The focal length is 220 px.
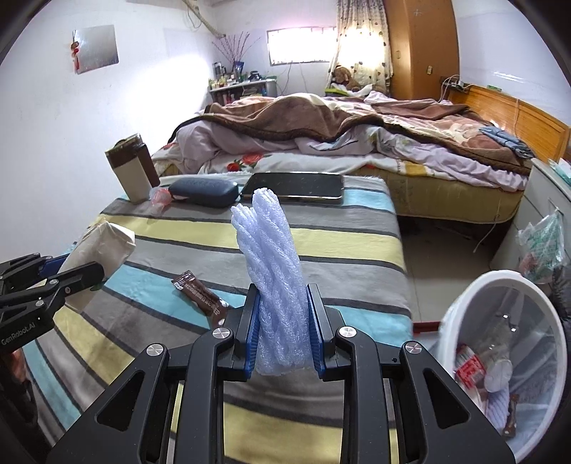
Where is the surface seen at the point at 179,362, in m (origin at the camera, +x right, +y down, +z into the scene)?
(-0.036, 0.045, 0.064)

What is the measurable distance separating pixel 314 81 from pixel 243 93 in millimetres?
870

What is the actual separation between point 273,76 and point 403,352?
295.0cm

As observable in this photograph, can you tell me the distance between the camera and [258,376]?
142mm

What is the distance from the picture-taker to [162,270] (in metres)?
0.239

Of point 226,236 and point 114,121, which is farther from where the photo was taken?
point 114,121

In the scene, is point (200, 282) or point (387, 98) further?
point (387, 98)

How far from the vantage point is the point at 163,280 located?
0.226m

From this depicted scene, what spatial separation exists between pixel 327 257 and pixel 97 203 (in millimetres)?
1511

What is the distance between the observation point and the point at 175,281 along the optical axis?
0.701 feet

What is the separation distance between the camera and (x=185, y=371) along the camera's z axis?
0.062 m

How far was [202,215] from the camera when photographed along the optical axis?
1.041 ft

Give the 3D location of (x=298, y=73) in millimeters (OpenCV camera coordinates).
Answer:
(226, -1990, 2131)

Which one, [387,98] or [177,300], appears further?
[387,98]

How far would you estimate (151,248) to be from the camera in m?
0.272

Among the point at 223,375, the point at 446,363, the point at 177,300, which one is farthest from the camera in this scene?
the point at 177,300

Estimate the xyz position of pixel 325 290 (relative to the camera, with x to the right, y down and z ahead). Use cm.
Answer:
(4.2, 4.8, 19.4)

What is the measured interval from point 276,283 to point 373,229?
184 millimetres

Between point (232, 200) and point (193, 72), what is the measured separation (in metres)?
2.346

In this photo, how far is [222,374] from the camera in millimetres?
65

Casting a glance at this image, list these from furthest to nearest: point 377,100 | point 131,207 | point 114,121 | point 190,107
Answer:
point 190,107 > point 377,100 > point 114,121 > point 131,207

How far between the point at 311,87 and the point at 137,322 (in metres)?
2.839

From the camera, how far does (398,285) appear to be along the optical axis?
186mm
